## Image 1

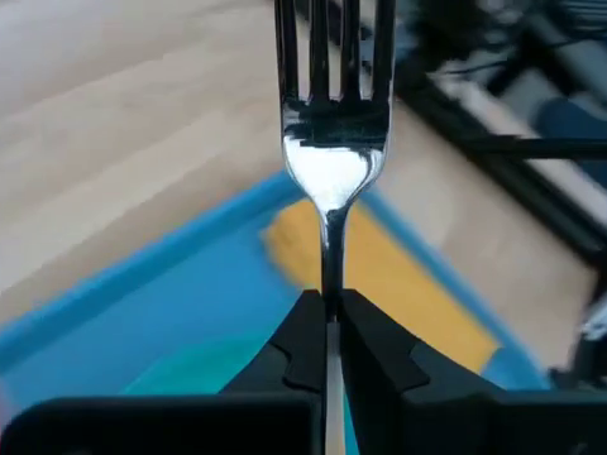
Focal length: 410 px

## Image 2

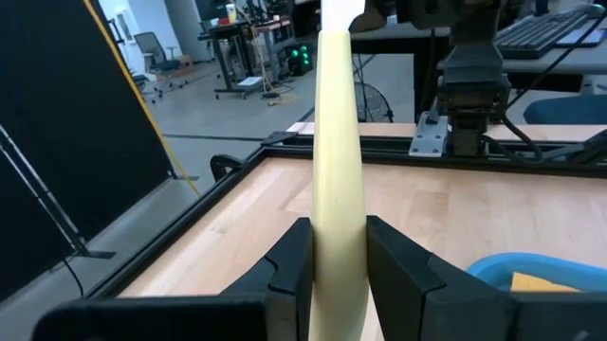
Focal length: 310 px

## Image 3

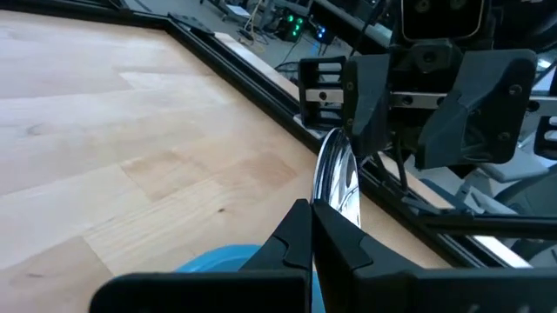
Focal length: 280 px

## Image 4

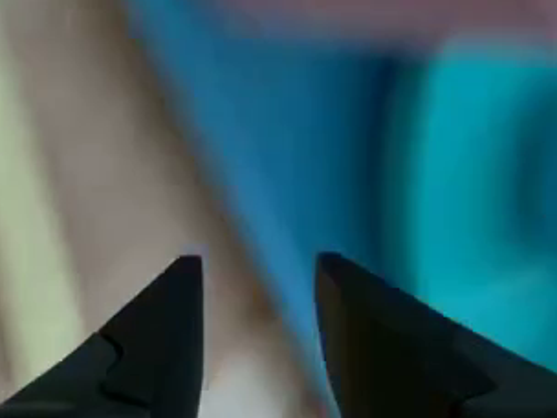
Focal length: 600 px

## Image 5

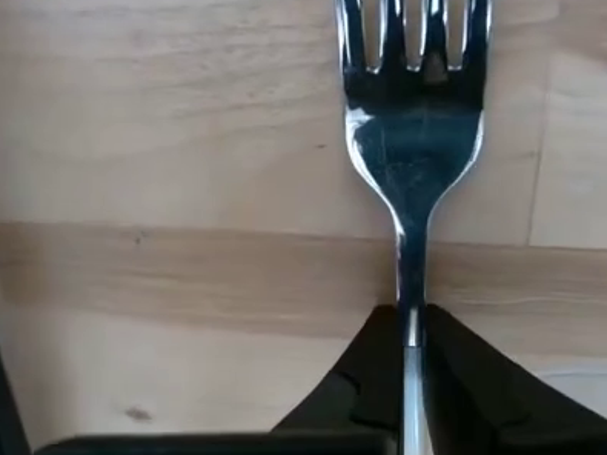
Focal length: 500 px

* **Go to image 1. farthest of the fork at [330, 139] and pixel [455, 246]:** pixel [455, 246]
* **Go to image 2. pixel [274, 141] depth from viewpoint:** 64.2 cm
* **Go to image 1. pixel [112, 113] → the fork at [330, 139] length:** 37.2 cm
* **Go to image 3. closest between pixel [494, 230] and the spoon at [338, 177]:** the spoon at [338, 177]
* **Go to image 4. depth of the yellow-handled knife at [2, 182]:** 14.8 cm
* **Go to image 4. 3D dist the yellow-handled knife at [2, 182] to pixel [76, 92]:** 3.1 cm
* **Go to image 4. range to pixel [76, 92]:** 15.6 cm
